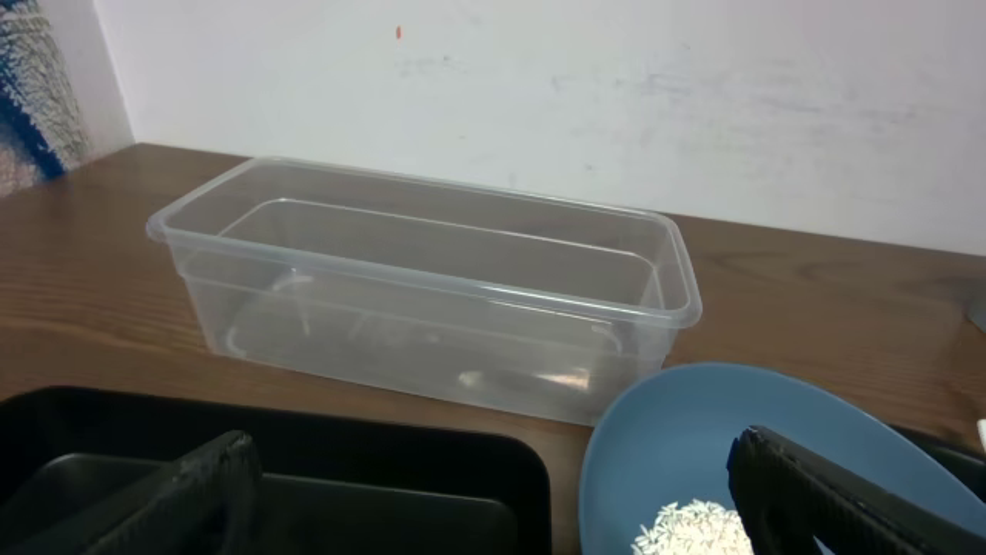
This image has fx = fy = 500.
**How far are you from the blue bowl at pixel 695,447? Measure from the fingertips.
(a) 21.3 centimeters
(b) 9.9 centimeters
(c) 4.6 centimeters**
(a) 21.3 centimeters

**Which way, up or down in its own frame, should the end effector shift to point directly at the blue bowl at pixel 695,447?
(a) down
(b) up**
(a) down

